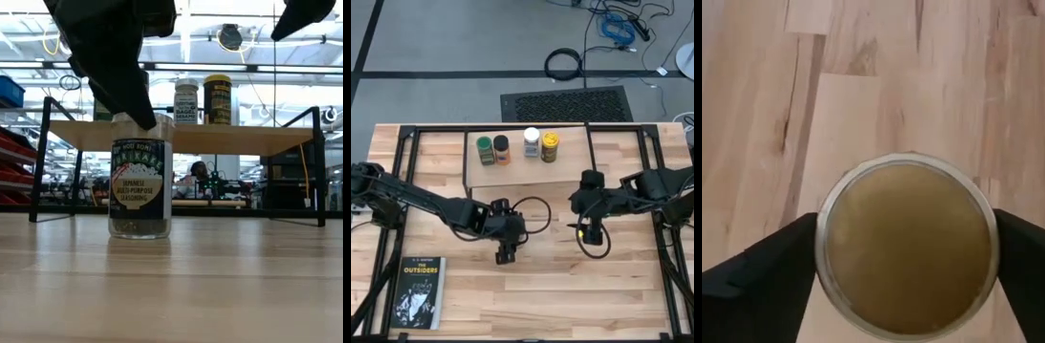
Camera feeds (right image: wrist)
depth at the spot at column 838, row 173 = 215 millimeters
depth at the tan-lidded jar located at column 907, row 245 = 86 millimeters
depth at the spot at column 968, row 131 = 215 millimeters
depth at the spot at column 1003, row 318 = 191 millimeters
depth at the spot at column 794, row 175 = 216 millimeters
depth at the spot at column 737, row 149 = 222 millimeters
